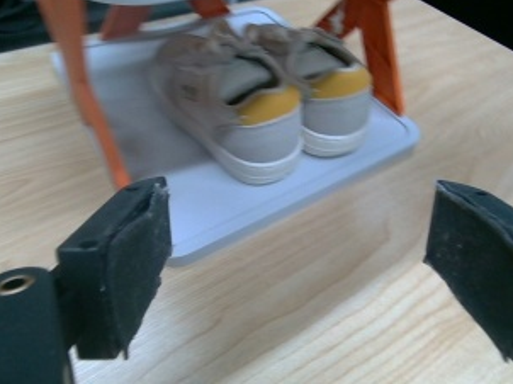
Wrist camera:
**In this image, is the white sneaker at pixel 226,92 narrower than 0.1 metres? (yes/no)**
Yes.

